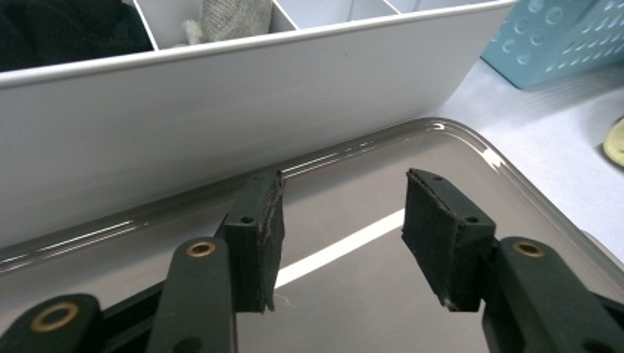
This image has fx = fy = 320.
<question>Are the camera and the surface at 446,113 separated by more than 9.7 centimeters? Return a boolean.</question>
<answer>True</answer>
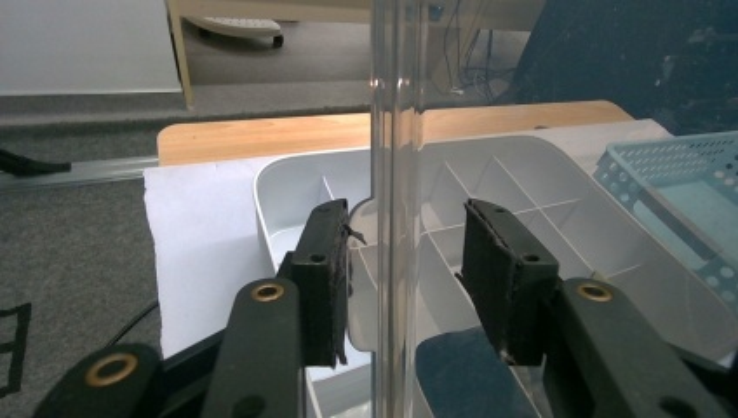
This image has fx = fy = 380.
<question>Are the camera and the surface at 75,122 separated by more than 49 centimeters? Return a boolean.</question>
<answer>True</answer>
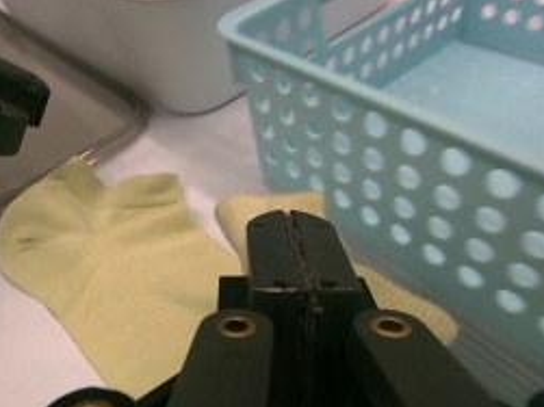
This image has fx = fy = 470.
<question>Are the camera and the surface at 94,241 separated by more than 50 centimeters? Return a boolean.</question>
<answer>False</answer>
